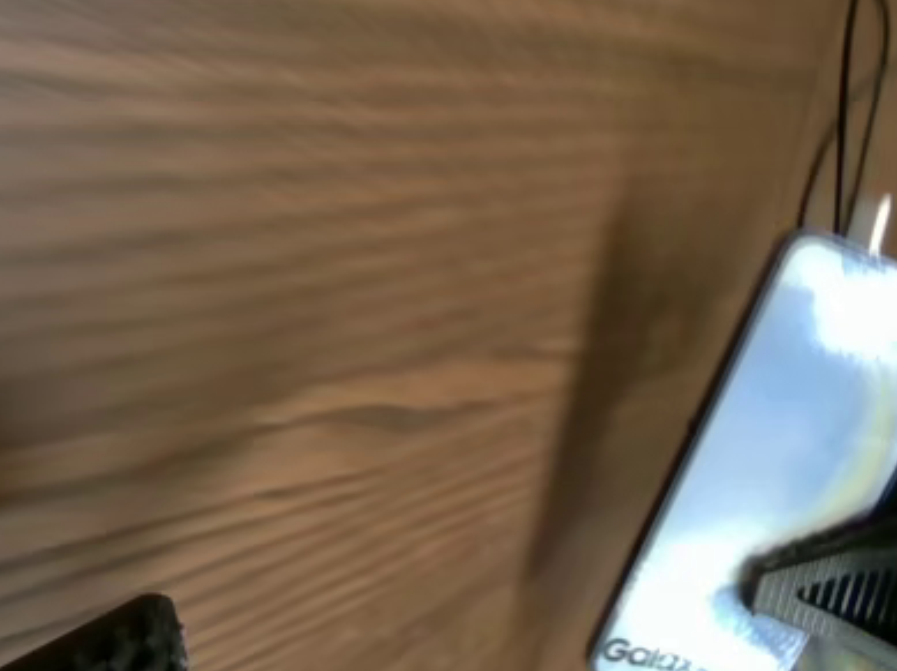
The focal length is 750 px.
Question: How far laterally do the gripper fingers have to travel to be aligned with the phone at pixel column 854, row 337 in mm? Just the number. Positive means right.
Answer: +91

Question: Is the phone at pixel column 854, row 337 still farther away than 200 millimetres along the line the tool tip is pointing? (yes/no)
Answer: No.

